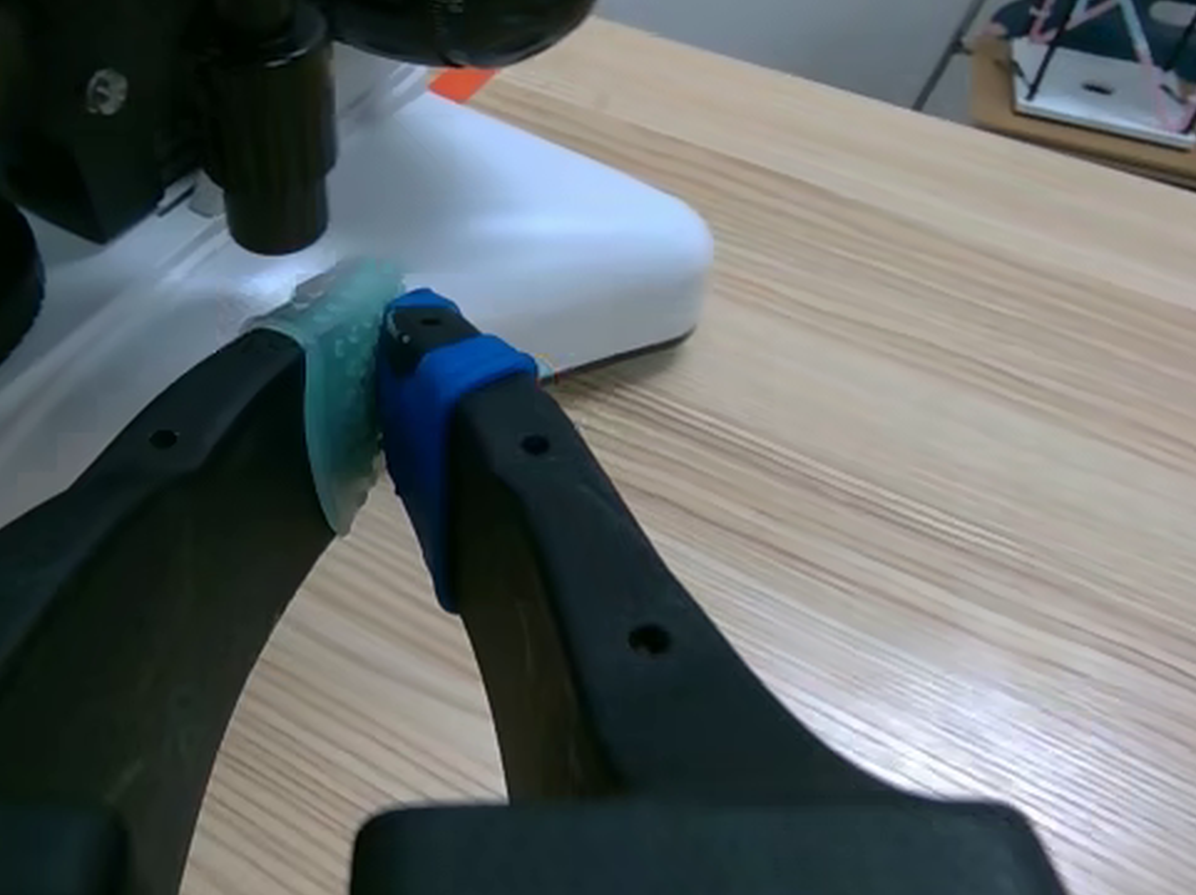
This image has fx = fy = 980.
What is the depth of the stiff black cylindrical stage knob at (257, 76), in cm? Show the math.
Real span: about 2.4 cm
Edge pixels: (198, 81), (330, 70)
Span in the image = sqrt((330 - 198)^2 + (81 - 70)^2) = 132 px
Depth = focal length * real span / span in the image = 980 * 2.4 / 132 = 17.8 cm
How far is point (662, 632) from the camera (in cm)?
6.9
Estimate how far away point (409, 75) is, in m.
0.289
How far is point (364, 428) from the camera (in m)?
0.124
